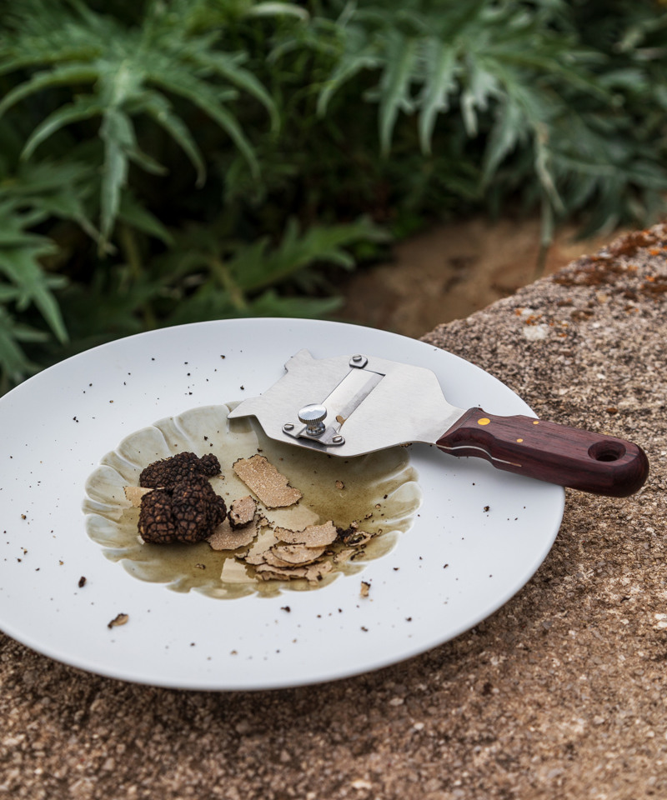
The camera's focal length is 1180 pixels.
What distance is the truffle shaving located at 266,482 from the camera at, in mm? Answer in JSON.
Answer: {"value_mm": 549}
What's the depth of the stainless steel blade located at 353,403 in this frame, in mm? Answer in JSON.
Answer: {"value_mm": 553}
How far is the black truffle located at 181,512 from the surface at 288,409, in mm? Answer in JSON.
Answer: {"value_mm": 81}
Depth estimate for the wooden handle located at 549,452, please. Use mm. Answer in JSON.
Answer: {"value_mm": 505}
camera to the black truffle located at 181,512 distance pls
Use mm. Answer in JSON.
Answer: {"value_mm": 509}
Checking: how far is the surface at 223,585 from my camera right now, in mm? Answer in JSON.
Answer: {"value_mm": 493}
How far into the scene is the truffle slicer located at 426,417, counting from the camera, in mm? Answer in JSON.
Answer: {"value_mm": 540}
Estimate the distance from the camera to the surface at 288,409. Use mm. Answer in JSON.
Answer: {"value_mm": 560}
